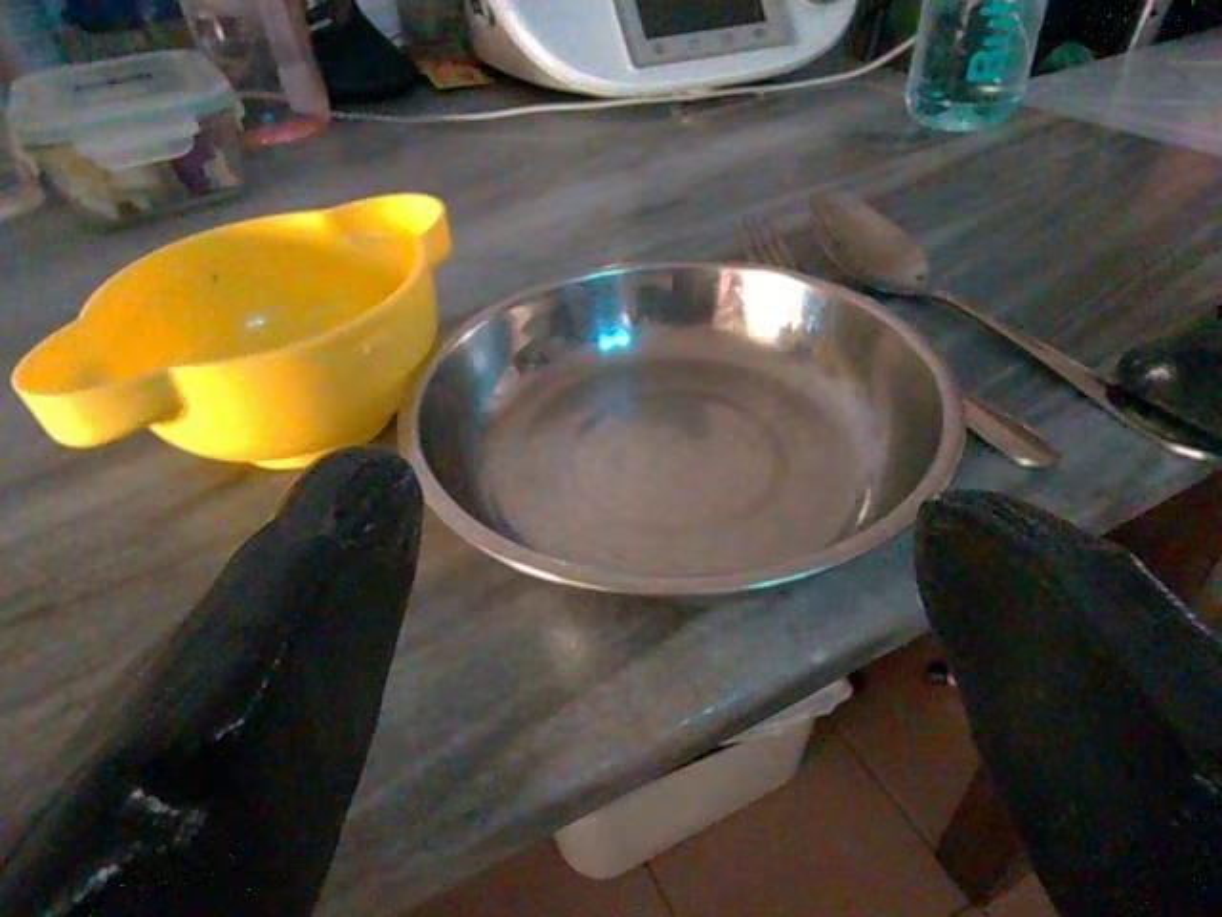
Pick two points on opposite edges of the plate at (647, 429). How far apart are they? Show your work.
Physical size ~ 15.4 cm
Edge pixels: (400, 429), (963, 429)
Apparent size = 963 - 400 = 563 px
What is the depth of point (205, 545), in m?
0.227
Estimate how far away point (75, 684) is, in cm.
19.1
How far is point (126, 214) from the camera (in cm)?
42.1
